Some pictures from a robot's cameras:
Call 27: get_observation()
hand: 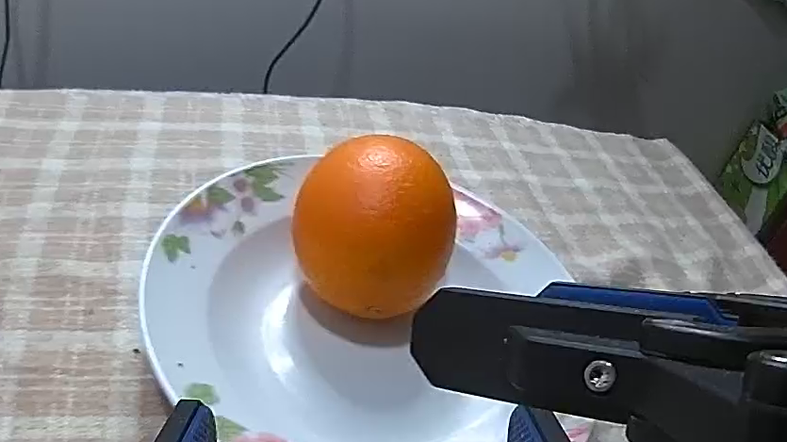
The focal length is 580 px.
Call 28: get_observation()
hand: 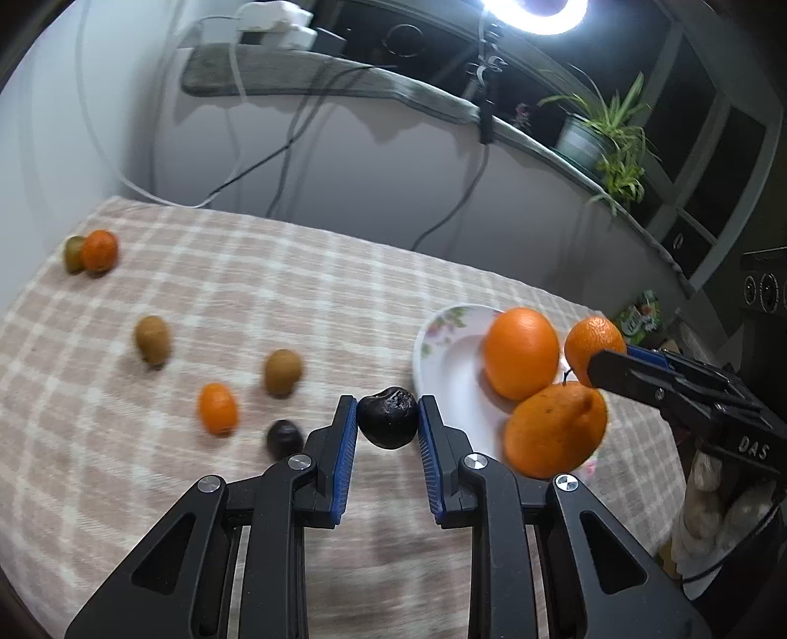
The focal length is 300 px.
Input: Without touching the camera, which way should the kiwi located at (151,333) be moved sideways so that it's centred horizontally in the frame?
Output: right
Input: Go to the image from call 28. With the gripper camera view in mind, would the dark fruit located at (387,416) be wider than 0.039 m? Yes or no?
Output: No
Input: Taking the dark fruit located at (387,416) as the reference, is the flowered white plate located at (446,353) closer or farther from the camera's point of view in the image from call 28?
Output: farther
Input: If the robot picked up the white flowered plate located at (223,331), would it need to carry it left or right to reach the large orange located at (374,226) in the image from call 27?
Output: right
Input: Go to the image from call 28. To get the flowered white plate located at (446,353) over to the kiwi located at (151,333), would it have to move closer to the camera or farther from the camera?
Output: closer
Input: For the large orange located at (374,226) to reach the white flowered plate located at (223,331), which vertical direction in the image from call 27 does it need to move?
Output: down
